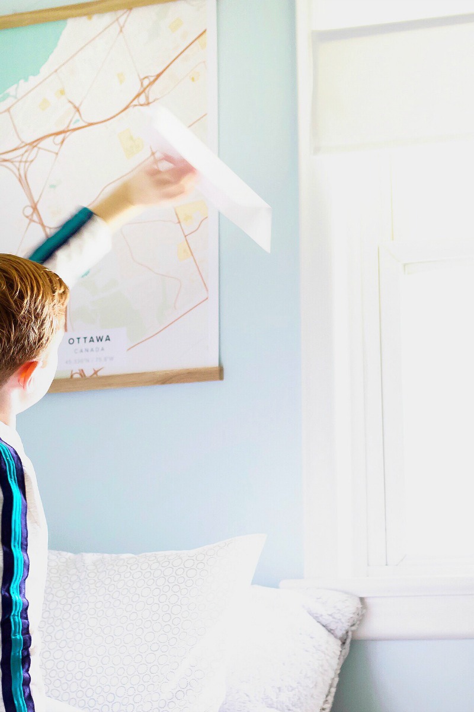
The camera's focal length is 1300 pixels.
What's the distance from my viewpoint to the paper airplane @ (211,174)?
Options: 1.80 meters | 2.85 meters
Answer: 1.80 meters
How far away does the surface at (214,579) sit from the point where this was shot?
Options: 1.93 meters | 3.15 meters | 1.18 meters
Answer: 1.93 meters
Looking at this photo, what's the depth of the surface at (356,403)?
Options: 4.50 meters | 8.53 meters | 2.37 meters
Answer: 2.37 meters
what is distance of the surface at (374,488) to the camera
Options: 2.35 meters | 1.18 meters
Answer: 2.35 meters
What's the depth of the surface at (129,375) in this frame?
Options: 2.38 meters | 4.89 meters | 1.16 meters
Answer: 2.38 meters
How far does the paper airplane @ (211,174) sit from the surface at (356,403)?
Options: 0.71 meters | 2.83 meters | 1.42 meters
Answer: 0.71 meters
